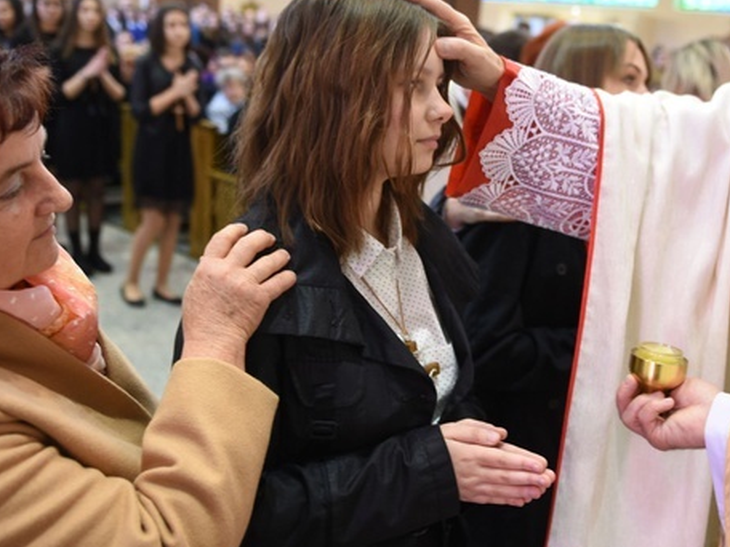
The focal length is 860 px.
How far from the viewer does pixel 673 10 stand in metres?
14.8

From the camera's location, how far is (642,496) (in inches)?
61.4

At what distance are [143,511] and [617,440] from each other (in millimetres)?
904

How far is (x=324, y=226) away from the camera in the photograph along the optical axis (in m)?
1.34

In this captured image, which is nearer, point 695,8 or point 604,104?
point 604,104

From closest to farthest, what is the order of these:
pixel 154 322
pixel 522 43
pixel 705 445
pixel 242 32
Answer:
pixel 705 445 < pixel 522 43 < pixel 154 322 < pixel 242 32

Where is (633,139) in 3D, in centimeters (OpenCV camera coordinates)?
(51, -25, 159)

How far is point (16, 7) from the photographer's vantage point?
6.43 metres

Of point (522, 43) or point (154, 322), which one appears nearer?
point (522, 43)

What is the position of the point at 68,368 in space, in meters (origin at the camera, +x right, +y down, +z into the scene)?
(-0.38, 0.12, 1.15)

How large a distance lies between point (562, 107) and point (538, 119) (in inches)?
2.0

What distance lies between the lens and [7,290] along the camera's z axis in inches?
45.0

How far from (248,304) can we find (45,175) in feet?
1.03

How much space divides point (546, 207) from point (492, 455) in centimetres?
59

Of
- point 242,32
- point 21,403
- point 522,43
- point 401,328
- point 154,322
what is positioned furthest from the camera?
point 242,32

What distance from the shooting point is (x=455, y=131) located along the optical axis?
170cm

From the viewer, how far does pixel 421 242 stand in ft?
5.26

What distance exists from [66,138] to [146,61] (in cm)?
74

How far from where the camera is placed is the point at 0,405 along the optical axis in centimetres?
100

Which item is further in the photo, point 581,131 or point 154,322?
point 154,322

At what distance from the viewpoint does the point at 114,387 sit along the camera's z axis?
1.21m

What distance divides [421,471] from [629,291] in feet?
1.75

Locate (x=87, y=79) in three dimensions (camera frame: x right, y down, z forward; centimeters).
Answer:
(-172, -121, 541)
